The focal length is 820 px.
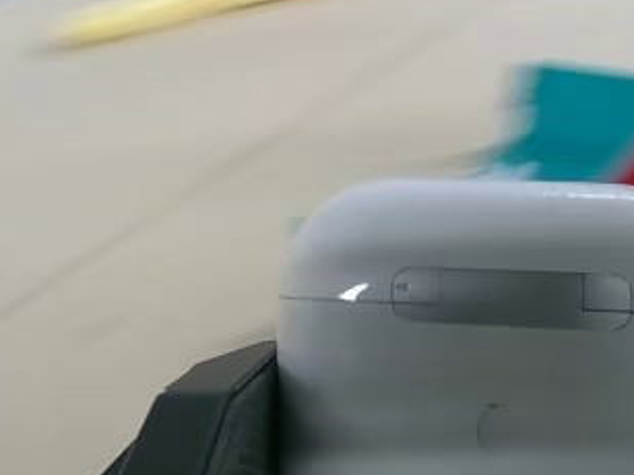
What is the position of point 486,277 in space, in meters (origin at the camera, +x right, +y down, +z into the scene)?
(0.018, 0.004, 0.085)

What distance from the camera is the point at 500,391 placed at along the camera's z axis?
8.4cm

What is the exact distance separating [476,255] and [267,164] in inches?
11.64

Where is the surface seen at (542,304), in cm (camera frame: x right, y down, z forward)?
(2.4, 0.7, 8.3)

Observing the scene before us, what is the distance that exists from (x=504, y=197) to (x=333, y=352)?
0.081 ft

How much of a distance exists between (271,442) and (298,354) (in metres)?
0.010

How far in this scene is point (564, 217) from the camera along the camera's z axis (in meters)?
0.083

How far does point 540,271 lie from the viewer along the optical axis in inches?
3.27

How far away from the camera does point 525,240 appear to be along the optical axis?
8.4cm

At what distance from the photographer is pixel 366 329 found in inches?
3.43

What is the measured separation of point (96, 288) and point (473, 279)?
237mm

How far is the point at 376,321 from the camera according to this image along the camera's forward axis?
0.087 m

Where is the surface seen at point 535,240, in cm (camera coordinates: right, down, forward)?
(2.3, 0.0, 8.4)

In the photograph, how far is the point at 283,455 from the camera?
91mm

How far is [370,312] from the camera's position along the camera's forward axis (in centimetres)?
8.7

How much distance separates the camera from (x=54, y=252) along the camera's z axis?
1.092 ft
